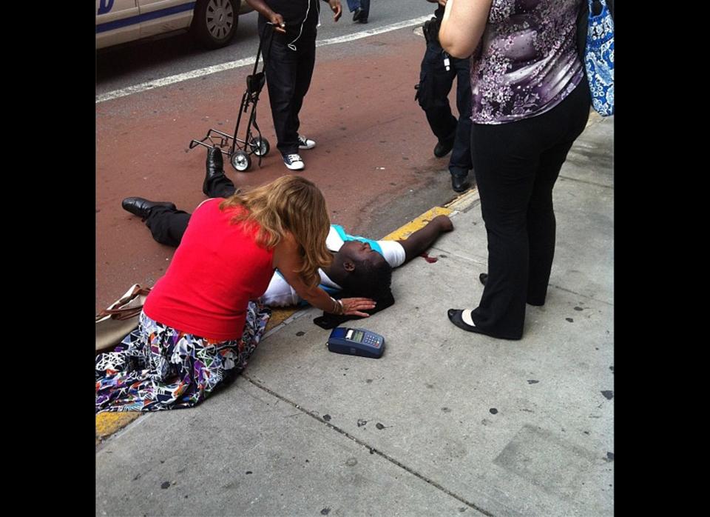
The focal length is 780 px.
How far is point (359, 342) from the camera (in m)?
3.39
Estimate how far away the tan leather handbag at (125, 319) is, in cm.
348.2
